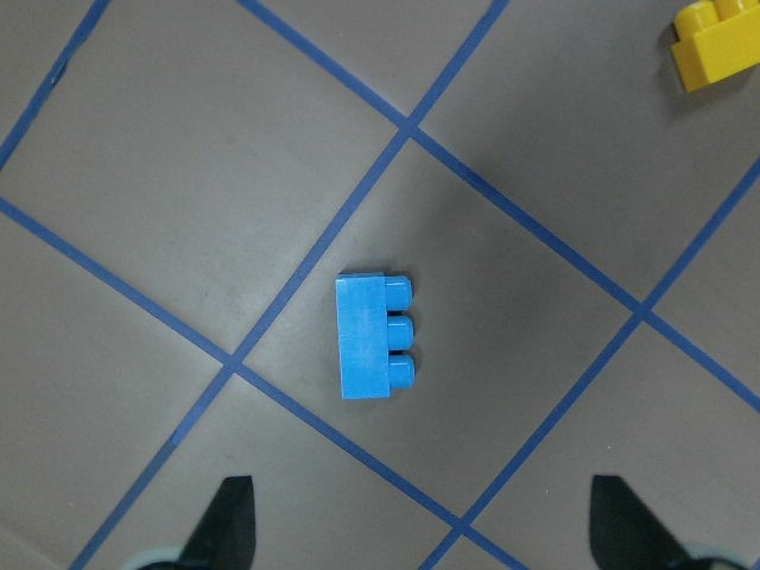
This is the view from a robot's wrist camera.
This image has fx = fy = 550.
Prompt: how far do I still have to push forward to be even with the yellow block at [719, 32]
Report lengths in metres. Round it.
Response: That'd be 0.26 m.

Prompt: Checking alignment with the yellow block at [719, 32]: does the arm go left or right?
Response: The answer is right.

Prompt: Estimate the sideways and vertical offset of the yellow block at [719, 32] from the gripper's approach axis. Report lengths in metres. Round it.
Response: Move the gripper 0.23 m right and 0.21 m up.

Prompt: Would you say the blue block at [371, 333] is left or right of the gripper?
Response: It's left for the blue block at [371, 333].

